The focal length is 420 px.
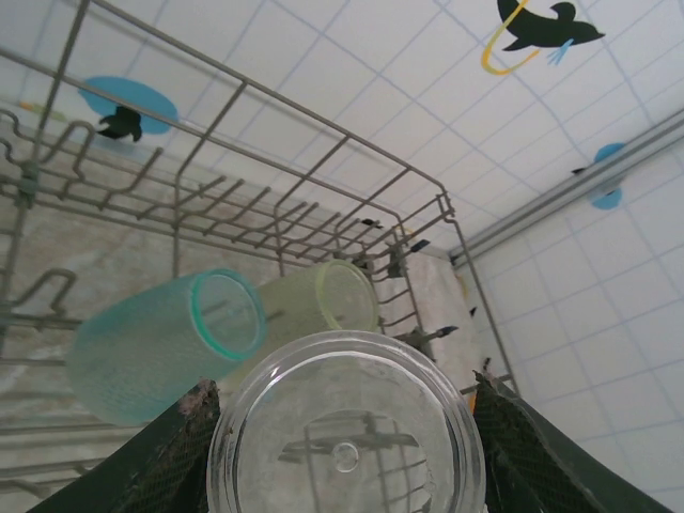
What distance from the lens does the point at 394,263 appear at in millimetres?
499

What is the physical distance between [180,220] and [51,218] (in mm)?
107

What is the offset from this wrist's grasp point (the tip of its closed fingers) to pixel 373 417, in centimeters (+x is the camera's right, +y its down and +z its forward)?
(0.7, 0.6, 0.7)

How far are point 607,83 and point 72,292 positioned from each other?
2.078ft

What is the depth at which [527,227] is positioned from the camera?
2.466 ft

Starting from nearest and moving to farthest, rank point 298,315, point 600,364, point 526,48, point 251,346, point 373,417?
1. point 373,417
2. point 251,346
3. point 298,315
4. point 526,48
5. point 600,364

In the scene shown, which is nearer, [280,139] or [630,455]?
[280,139]

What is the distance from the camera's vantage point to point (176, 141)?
46.2 centimetres

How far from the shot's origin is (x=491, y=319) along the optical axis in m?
0.41

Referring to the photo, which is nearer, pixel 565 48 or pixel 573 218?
pixel 565 48

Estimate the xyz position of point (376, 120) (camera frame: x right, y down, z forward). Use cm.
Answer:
(4.3, -16.5, 50.0)

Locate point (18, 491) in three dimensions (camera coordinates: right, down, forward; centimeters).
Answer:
(-19.0, 13.7, 24.4)

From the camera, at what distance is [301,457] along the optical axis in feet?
0.32

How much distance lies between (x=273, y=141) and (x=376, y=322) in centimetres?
29.1

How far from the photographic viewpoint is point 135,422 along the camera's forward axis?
248 millimetres

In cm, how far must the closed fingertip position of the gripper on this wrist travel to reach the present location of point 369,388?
1.0

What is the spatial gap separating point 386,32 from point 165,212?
0.28m

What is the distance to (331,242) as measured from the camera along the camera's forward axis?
1.779 ft

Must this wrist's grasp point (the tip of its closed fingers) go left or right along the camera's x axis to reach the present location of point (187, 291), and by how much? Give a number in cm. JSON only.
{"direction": "left", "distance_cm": 8.1}

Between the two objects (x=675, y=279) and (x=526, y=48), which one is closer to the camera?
(x=526, y=48)

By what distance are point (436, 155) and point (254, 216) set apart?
26.6 cm

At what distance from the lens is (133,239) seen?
0.37m

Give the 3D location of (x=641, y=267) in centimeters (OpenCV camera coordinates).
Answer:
(45.5, 1.4, 62.6)

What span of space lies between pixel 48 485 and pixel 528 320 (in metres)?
0.70

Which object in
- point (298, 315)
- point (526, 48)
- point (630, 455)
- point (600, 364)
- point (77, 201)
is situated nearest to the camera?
point (298, 315)

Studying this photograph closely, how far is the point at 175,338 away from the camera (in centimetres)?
21.2

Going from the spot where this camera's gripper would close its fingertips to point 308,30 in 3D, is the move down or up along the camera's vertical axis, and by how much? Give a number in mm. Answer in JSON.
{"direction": "up", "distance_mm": 244}
